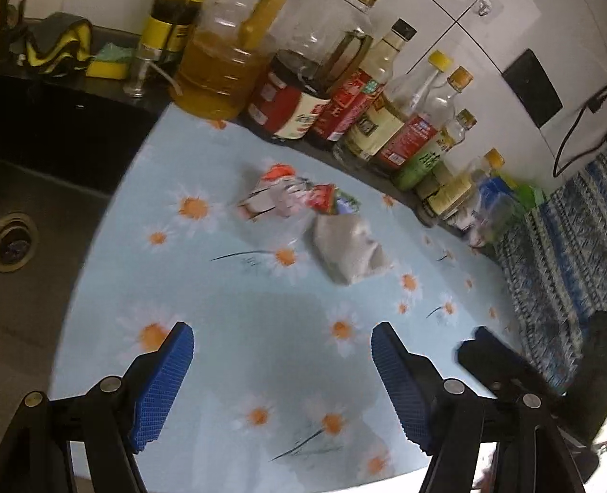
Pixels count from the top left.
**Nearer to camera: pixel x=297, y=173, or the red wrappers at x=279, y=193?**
red wrappers at x=279, y=193

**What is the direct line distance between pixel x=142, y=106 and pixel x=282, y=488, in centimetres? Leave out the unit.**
44.4

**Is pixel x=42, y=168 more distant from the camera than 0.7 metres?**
Nope.

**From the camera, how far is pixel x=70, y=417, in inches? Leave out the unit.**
2.0

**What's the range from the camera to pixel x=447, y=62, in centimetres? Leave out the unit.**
31.3

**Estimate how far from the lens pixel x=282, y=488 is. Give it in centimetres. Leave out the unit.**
18.0

